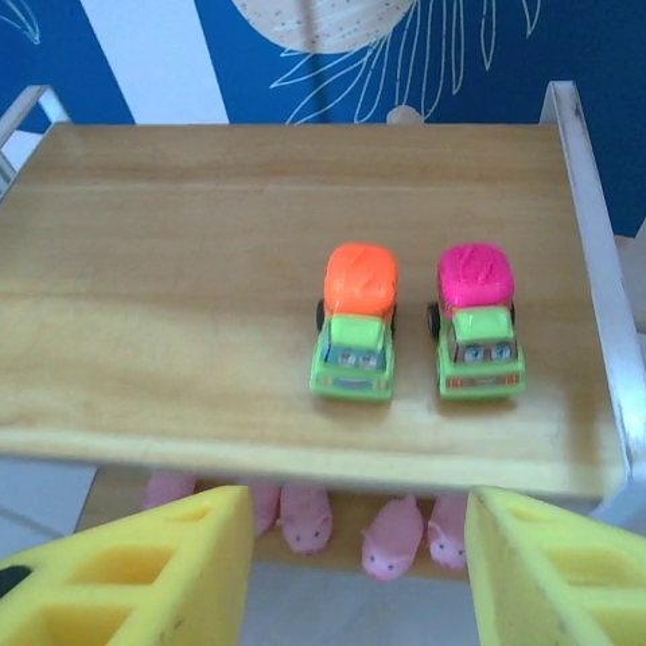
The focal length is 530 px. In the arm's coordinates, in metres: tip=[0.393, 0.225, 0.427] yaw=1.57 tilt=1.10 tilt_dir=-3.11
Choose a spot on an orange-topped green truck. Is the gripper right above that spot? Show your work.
Orange-topped green truck: pixel (357, 320)
Spot straight below the gripper: (372, 590)
Error right in the image: about -0.003 m
Error up in the image: about 0.077 m
Image right, in the arm's axes = (cos(yaw), sin(yaw)) = (cos(1.57), sin(1.57)) = (0.001, 1.000)
Image up, in the arm's axes = (-sin(yaw), cos(yaw)) = (-1.000, 0.001)
Move = error right * image right + error up * image up = -0.003 * (0.001, 1.000) + 0.077 * (-1.000, 0.001) = (-0.077, -0.003) m
Goal = tip + move = (0.393, 0.225) + (-0.077, -0.003) = (0.316, 0.222) m
Distance to move = sqrt((-0.077)^2 + (-0.003)^2) = 0.077 m
Lined up (within 0.02 m)? 0.077 >= 0.02, so no
